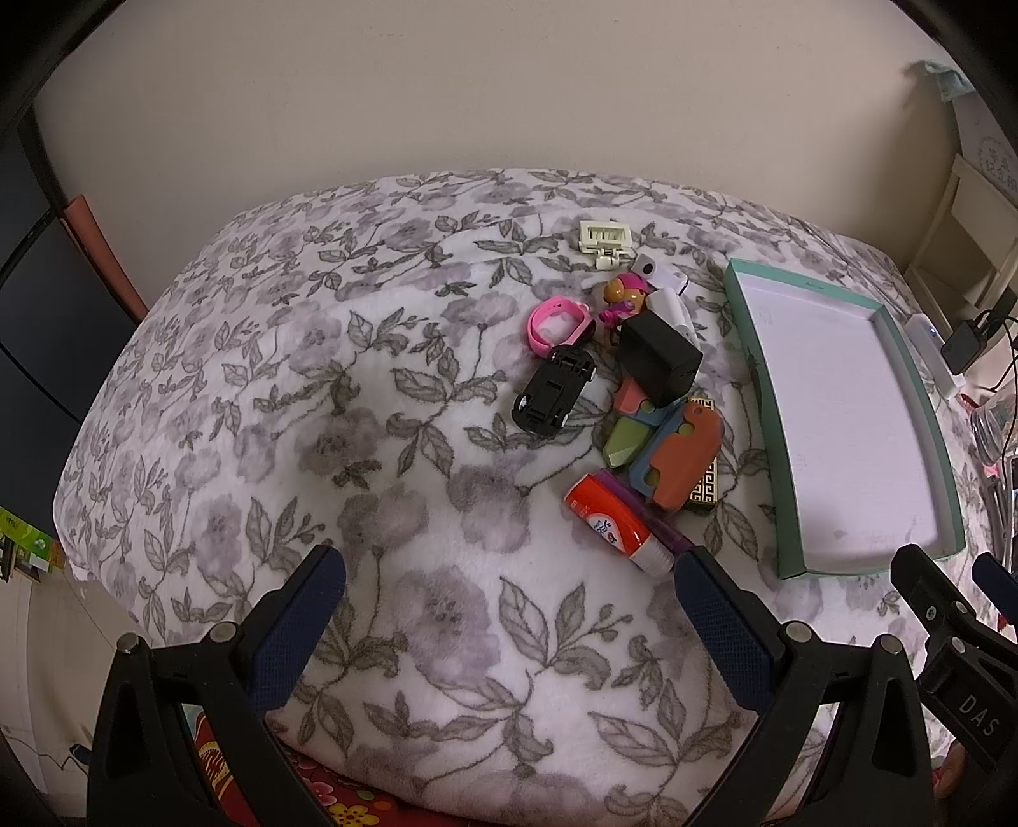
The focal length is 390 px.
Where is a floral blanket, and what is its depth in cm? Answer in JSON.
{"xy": [323, 380], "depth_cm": 30.9}
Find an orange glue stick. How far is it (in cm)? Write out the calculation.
Pixel: (588, 498)
Edges: (609, 542), (634, 513)
Size in the image = sqrt((634 - 609)^2 + (542 - 513)^2) = 38 px
True size ≈ 2.2 cm
Depth = focal length * true size / size in the image = 390 * 2.2 / 38 = 22.6 cm
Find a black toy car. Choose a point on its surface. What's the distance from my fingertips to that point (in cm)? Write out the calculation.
Where the fingertips would meet: at (506, 539), depth ≈ 13.1 cm
Black toy car: at (542, 409), depth ≈ 24.7 cm
Forward = object depth - fingertip depth = 24.7 - 13.1 = 11.6 cm
Right of the fingertips ≈ 2.2 cm
Down from the fingertips ≈ -5.2 cm
Total distance = sqrt(forward^2 + right^2 + down^2) = sqrt(11.6^2 + 2.2^2 + (-5.2)^2) = 12.9 cm
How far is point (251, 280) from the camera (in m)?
0.42
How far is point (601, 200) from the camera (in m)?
0.42
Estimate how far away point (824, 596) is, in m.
0.19
